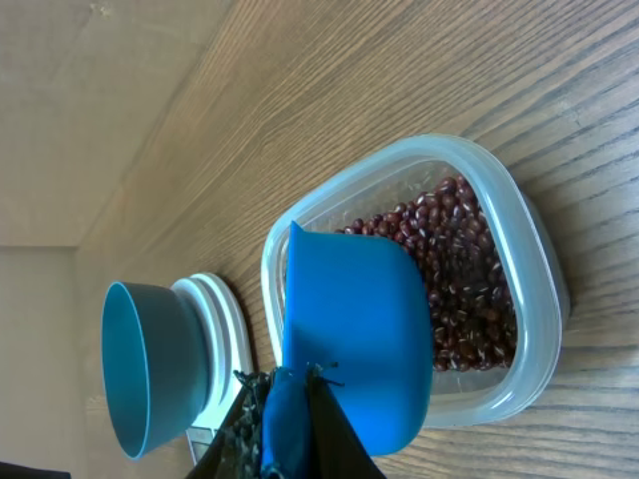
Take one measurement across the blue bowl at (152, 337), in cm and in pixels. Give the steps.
True size: about 13.9 cm
Edges: (147, 284), (163, 442)
Size in pixels = sqrt((163 - 147)^2 + (442 - 284)^2) = 159 px
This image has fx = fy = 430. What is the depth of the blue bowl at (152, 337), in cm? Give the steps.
Distance from the camera = focal length * true size / size in pixels = 430 * 13.9 / 159 = 37.6 cm
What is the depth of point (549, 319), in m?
0.14
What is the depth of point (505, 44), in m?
0.22
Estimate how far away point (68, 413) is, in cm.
106.2
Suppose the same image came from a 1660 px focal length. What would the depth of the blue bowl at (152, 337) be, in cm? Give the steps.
Distance from the camera = focal length * true size / size in pixels = 1660 * 13.9 / 159 = 145.1 cm
